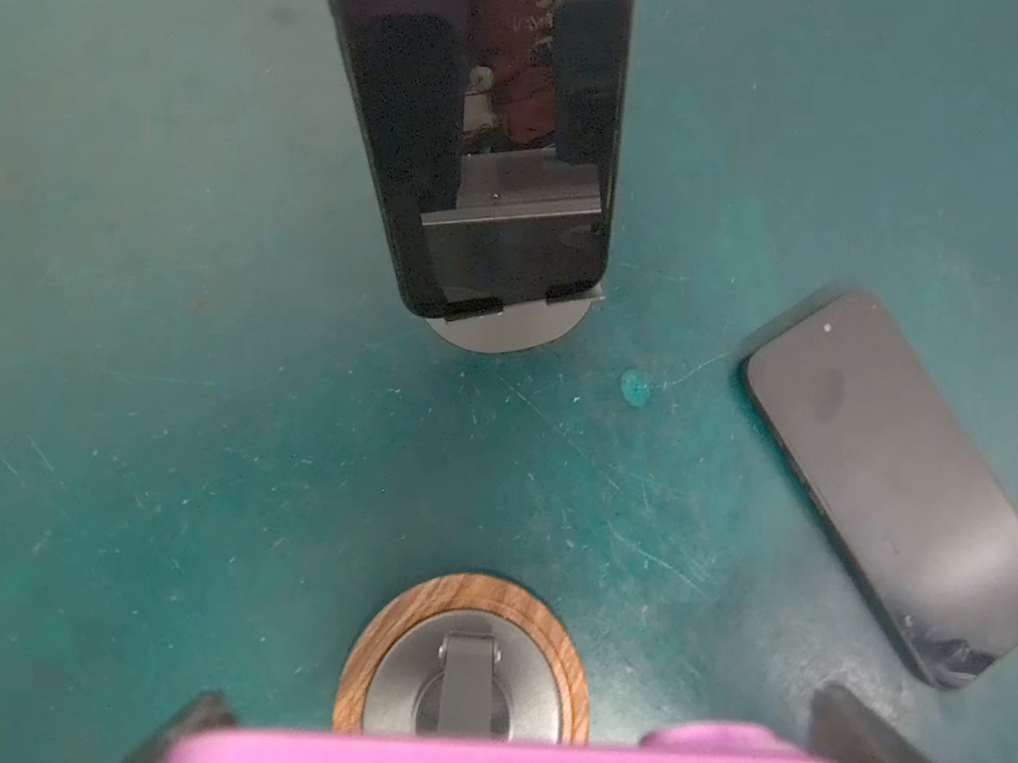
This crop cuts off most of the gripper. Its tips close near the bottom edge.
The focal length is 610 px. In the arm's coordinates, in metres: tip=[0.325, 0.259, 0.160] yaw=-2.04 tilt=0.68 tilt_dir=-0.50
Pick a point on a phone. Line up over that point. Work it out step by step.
Phone: pixel (932, 536)
Going straight down, the gripper lands at: (514, 726)
Offset right in the picture ≈ 0.175 m
Offset up in the picture ≈ 0.022 m
Picture right, in the arm's axes = (cos(yaw), sin(yaw)) = (cos(-2.04), sin(-2.04)) = (-0.452, -0.892)
Picture up, in the arm's axes = (-sin(yaw), cos(yaw)) = (0.892, -0.452)
Move = offset right · picture right + offset up · picture up = 0.175 · (-0.452, -0.892) + 0.022 · (0.892, -0.452) = (-0.059, -0.166) m
New position = tip + move = (0.325, 0.259) + (-0.059, -0.166) = (0.266, 0.093) m
Length of the move = √((-0.059)² + (-0.166)²) = 0.176 m
Already lined up (within 0.02 m)? 0.176 ≥ 0.02, so no
